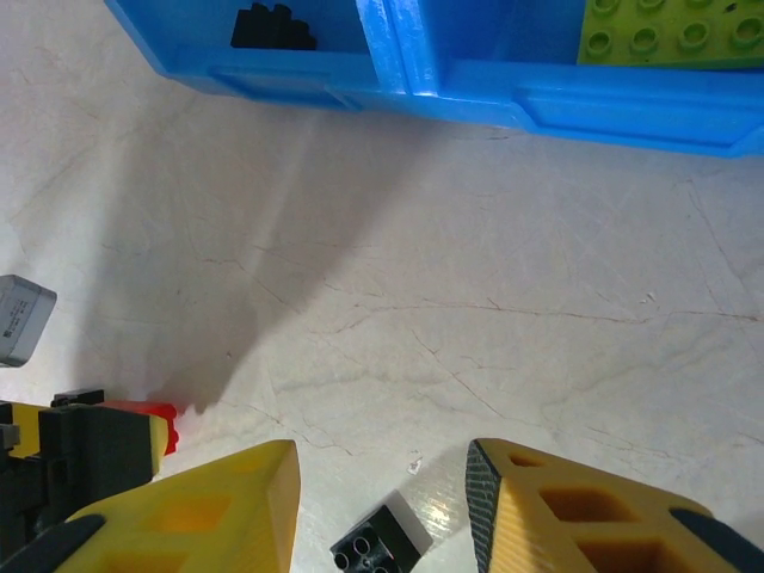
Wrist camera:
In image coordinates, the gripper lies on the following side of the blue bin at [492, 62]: left.
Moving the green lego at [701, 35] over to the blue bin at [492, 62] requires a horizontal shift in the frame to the left.
